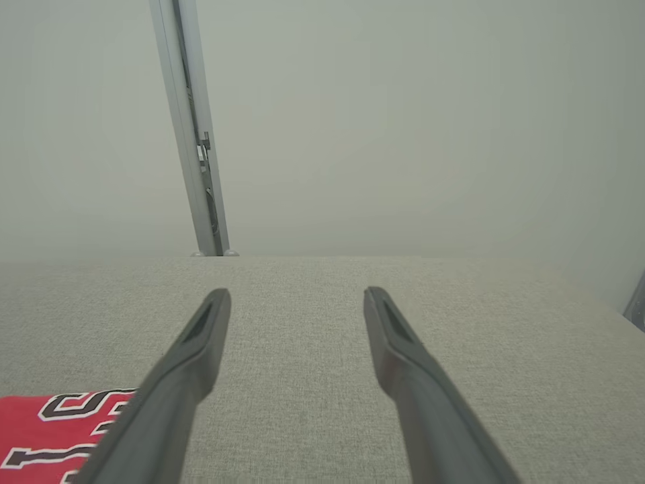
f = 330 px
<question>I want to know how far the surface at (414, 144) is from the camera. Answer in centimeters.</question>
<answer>Roughly 65.1 centimetres.</answer>
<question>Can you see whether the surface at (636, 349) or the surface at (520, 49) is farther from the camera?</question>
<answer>Probably the surface at (520, 49).</answer>
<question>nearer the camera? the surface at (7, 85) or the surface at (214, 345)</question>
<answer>The surface at (214, 345).</answer>
